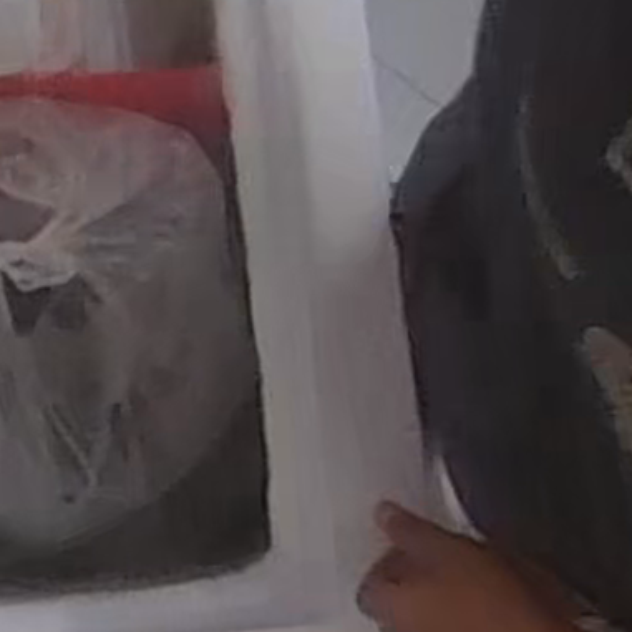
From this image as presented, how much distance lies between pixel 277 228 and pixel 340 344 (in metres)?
0.078

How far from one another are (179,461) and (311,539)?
13.7 cm

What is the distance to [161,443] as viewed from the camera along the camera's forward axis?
31.46 inches

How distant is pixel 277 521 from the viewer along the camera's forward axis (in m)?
0.710

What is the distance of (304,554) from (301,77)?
0.901 feet

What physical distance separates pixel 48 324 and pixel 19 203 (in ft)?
0.246

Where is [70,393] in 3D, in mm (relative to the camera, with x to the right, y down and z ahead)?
(-149, 47, 769)

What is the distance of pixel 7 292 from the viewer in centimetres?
74.1

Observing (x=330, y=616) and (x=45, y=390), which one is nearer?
(x=330, y=616)

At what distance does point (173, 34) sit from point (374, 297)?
0.398m

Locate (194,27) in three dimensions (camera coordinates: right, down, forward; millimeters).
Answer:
(-100, -240, 1052)

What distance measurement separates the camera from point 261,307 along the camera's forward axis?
0.749 meters

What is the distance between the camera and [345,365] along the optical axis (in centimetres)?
74.5

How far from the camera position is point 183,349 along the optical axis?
78.0cm

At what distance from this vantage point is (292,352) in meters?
0.745

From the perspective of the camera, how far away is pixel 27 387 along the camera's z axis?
0.763 meters

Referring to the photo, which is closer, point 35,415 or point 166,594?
point 166,594

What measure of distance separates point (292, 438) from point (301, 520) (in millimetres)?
46

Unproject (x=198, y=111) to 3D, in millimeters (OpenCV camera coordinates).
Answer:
(-78, -135, 840)

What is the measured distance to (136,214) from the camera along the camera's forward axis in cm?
76.7

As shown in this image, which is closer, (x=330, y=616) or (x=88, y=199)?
(x=330, y=616)
